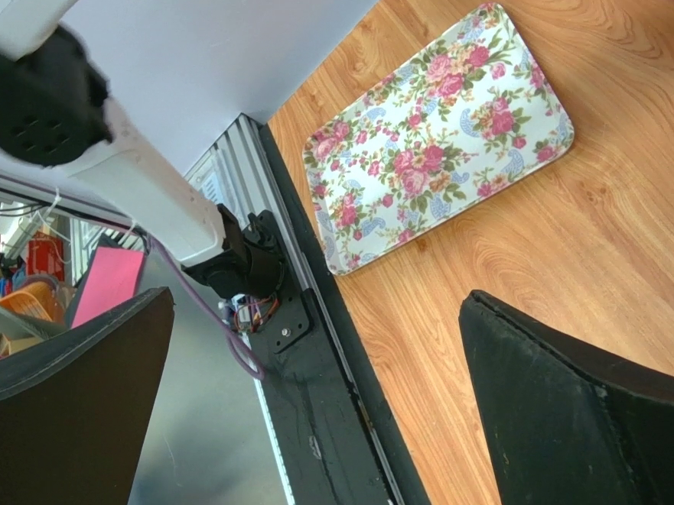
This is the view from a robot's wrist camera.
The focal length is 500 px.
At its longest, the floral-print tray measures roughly 29.7 cm.
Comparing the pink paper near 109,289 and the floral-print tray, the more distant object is the pink paper.
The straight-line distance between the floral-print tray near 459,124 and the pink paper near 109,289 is 73.5 cm.
